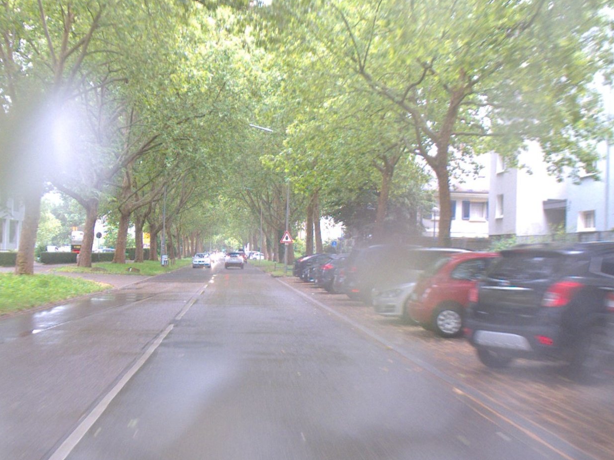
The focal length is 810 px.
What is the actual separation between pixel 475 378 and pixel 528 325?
0.92m

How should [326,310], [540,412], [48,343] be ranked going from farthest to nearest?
[326,310] → [48,343] → [540,412]

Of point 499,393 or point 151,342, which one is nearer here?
point 499,393

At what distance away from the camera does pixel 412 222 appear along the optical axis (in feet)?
208

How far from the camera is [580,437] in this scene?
7.04 meters

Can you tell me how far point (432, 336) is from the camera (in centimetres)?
1556

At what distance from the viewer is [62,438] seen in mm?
6739

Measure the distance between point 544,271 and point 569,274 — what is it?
11.1 inches

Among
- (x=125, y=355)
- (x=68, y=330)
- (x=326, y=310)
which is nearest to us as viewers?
(x=125, y=355)

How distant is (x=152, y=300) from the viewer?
2691 centimetres

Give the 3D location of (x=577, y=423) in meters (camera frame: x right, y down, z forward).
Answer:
(2.50, 1.71, 7.56)

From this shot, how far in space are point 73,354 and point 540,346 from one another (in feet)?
23.1

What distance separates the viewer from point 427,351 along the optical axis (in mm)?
13086

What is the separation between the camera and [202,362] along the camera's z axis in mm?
11517

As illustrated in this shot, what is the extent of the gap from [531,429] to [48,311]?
57.3 ft

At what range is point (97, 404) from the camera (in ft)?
27.2

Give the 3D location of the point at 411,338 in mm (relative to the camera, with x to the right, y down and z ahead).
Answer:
(1940, 1930, 15061)

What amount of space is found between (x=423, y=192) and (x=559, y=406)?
5532 cm

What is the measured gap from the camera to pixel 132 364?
11.3 meters

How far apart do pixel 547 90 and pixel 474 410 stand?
15407 mm

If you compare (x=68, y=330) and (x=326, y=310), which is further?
(x=326, y=310)

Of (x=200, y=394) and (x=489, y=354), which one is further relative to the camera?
(x=489, y=354)

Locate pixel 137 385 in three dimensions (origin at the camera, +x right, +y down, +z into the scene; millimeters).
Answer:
(-1989, 1748, 9326)
